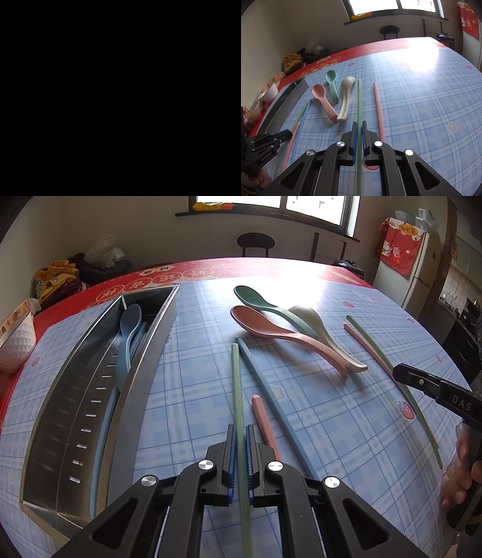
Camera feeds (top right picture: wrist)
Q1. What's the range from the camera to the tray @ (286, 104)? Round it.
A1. ~23 centimetres

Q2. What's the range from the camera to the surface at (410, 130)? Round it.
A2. ~12 centimetres

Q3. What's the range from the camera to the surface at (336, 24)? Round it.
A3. ~94 centimetres

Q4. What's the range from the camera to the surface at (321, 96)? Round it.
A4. ~23 centimetres

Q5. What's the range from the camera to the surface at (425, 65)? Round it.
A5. ~22 centimetres

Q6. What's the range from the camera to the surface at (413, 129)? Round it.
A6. ~12 centimetres

